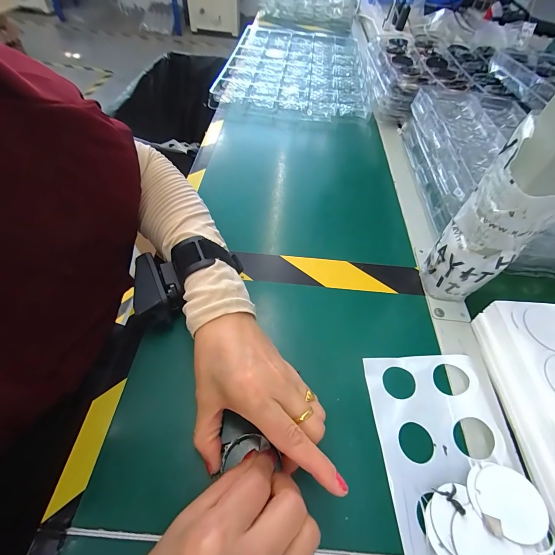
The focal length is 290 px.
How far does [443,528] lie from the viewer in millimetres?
189

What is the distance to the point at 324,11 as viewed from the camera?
885 millimetres

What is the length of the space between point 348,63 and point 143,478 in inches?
33.50

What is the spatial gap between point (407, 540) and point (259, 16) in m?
1.233

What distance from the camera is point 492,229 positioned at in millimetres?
230

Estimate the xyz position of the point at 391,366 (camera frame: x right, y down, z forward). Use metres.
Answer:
(0.104, 0.081, 0.264)

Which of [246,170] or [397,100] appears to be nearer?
[397,100]

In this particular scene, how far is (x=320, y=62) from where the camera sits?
0.683 m

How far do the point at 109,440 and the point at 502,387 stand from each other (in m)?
0.327

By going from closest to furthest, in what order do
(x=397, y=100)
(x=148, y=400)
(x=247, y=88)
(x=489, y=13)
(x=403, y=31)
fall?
1. (x=148, y=400)
2. (x=397, y=100)
3. (x=247, y=88)
4. (x=403, y=31)
5. (x=489, y=13)

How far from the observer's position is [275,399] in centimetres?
19.0

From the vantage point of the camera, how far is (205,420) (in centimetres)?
20.4

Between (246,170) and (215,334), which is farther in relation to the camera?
(246,170)

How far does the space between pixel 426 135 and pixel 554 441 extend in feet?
1.247

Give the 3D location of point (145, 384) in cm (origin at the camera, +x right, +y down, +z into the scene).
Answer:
(-11.1, 9.0, 24.5)

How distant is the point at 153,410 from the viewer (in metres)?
0.238

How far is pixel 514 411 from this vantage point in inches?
9.36

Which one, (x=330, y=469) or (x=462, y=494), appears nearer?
(x=330, y=469)

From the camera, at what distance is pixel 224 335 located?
21.5 cm

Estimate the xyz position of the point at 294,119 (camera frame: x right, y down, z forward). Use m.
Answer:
(0.031, -0.291, 0.536)

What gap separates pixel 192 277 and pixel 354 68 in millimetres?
694

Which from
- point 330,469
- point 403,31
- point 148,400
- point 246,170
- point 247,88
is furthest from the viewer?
point 403,31

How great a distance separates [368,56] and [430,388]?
0.704 meters
